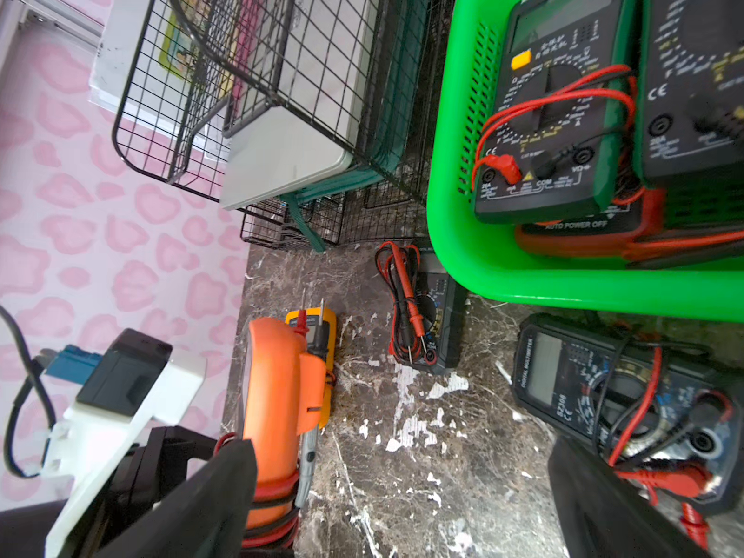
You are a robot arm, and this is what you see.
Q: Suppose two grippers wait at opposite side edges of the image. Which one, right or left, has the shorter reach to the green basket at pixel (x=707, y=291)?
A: right
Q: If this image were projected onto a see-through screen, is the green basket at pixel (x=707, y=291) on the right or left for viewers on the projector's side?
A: right
